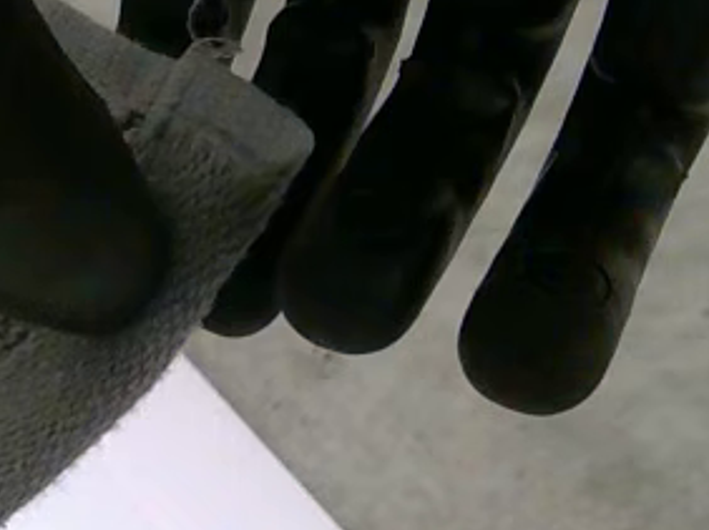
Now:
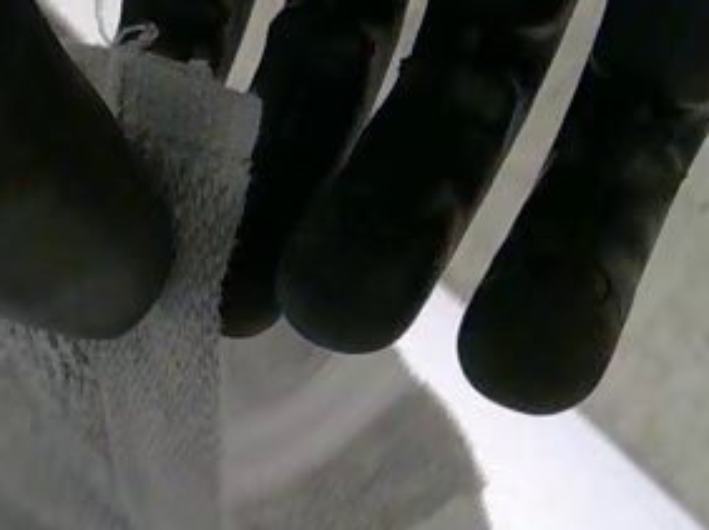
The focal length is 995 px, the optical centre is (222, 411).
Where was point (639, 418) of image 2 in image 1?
[359, 503]
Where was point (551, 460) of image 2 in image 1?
out of view
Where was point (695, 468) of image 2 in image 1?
out of view
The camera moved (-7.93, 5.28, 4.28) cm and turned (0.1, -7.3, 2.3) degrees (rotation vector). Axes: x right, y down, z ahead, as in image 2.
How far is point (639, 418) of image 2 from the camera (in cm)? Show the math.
In image 1: (359, 503)
Lens distortion: small
With the camera's turn undone = (359, 503) rotated by (-0.1, 7.3, -2.3) degrees = (495, 499)
Shift in x = 495 - 639 = -144 px
Pixels from centre = 495 - 222 = 273 px
Depth = (focal length * move right - pixels from centre * move ahead) / shift = (995 * (-7.93) - 273 * 4.28) / (-144) = (-7890.35 - 1168.44) / (-144) = -9058.79 / (-144) = 62.9 cm
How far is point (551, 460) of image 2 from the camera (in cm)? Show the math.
In image 1: out of view, so can't triangulate
Estimated depth ~ 55.1 cm
